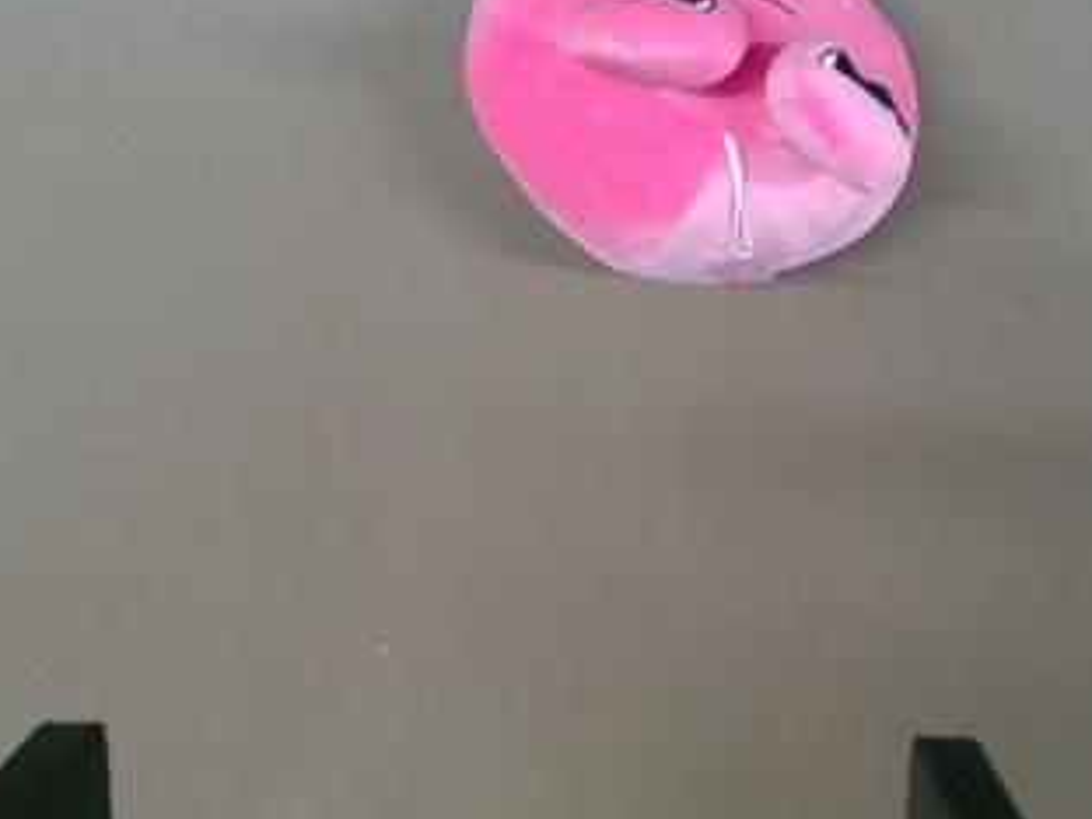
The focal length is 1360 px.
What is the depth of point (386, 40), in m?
0.619
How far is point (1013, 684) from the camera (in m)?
0.682
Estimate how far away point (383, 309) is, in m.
0.645
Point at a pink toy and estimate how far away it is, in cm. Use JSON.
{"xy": [691, 85], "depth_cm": 45.7}
